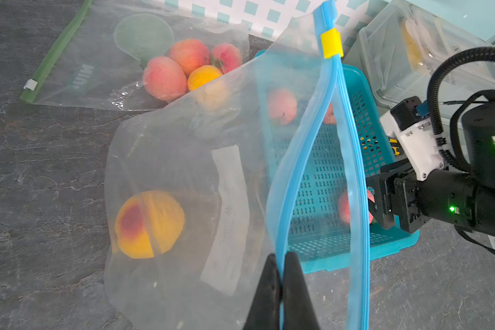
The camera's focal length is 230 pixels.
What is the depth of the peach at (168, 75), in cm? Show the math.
Actual span ~ 6.6 cm
Endpoints: (145, 88), (182, 69)
Span in the image = sqrt((182 - 145)**2 + (88 - 69)**2) = 42 px
Depth = focal length * actual span / span in the image = 230 * 6.6 / 42 = 36.1 cm
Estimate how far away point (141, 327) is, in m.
0.285
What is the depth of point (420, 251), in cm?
50.3
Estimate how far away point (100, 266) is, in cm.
29.5
